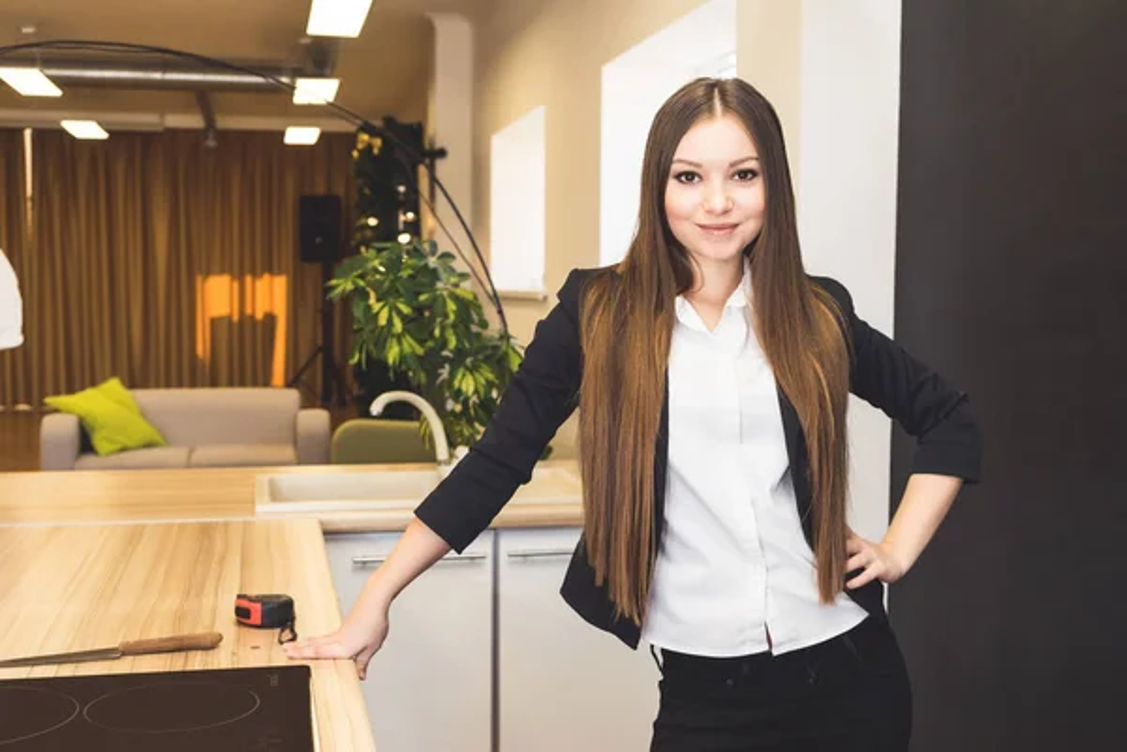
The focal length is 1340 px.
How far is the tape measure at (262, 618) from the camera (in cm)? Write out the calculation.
Opposite edges: (234, 616), (295, 616)
True span ≈ 8.1 cm
Apparent span = 295 − 234 = 61 px
Distance from the camera = focal length × true span ÷ apparent span = 1340 × 8.1 ÷ 61 = 177.9 cm
